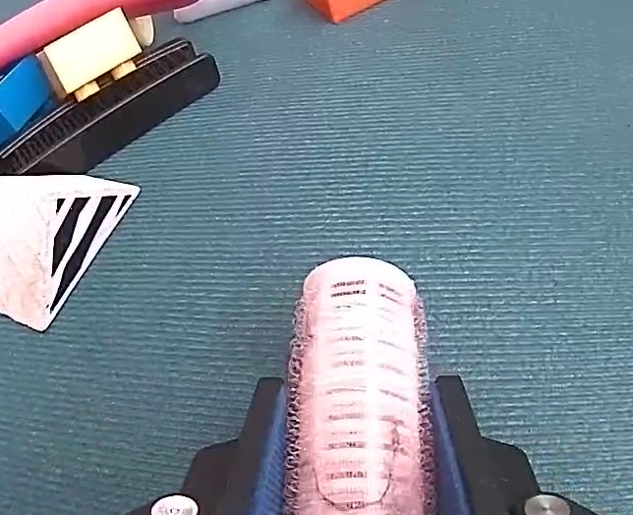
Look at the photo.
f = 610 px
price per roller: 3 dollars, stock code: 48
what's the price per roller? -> the price is 3 dollars per roller.
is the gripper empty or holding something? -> holding something
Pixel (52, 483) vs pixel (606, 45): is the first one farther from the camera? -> no
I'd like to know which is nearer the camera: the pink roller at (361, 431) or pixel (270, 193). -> the pink roller at (361, 431)
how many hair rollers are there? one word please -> one
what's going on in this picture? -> a gripper is holding a pink hair roller over a ridged teal surface, with a black comb-like item, some colourful blocks and a black and white striped object nearby.
